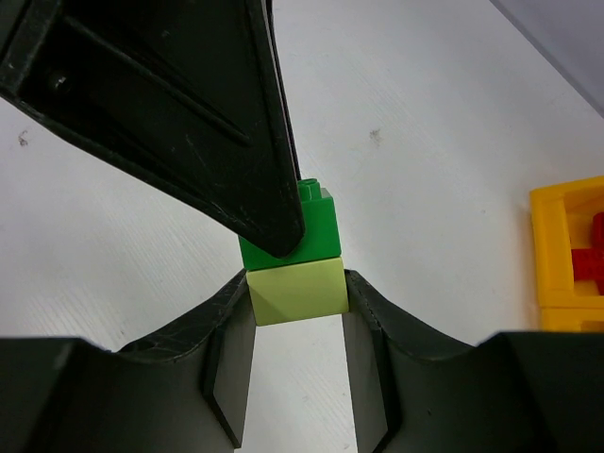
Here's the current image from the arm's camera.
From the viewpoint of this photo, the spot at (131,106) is 9.3 cm away.
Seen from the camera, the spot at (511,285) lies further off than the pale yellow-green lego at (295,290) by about 25.3 cm.
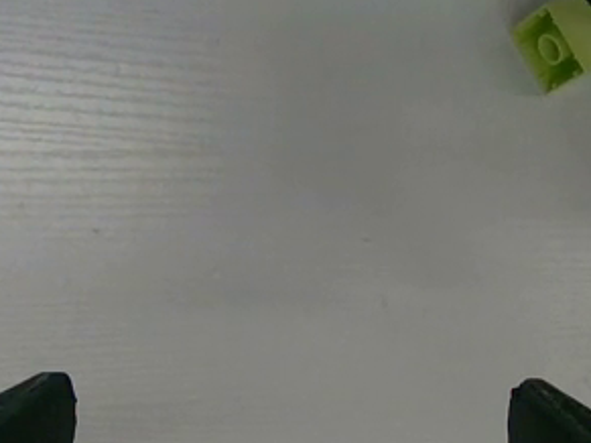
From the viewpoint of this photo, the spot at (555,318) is 32.4 cm away.
